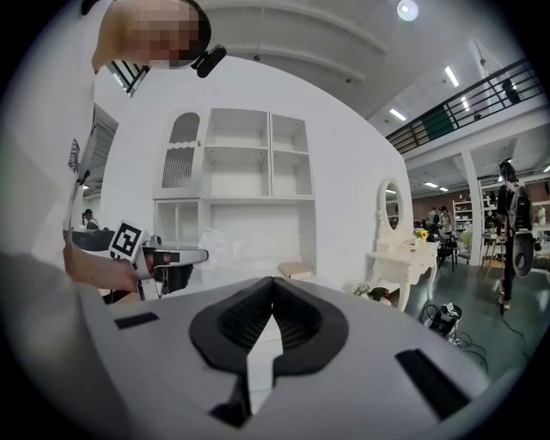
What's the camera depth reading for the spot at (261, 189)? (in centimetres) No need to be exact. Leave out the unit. 100
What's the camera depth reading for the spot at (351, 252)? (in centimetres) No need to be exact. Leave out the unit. 115
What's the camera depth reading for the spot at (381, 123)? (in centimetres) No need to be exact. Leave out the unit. 344
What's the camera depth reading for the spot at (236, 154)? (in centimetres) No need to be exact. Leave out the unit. 81
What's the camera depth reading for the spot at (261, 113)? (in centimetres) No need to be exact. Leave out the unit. 79
